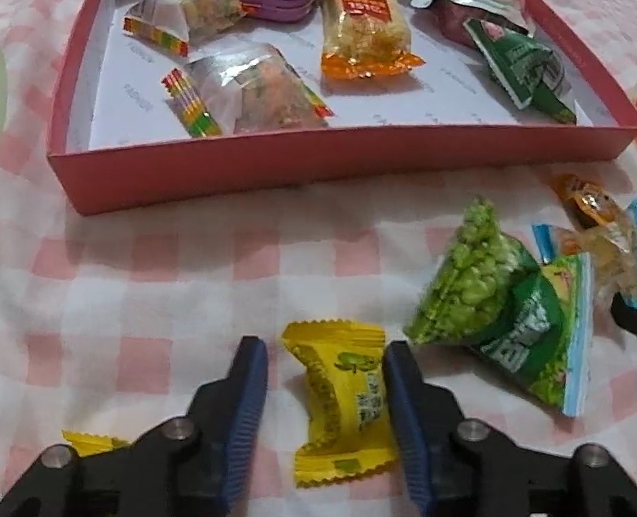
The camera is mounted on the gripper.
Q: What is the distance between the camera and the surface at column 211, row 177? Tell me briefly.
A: The surface at column 211, row 177 sits about 12.9 centimeters away.
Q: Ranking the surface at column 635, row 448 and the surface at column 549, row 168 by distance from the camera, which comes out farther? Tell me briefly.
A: That would be the surface at column 549, row 168.
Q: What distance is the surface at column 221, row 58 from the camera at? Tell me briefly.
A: It's 14.1 centimeters away.
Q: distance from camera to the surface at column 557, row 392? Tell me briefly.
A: Approximately 10.9 centimeters.
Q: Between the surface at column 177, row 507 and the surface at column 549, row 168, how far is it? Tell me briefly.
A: 20.0 centimeters
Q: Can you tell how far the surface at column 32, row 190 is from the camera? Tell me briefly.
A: The surface at column 32, row 190 sits about 12.4 centimeters away.
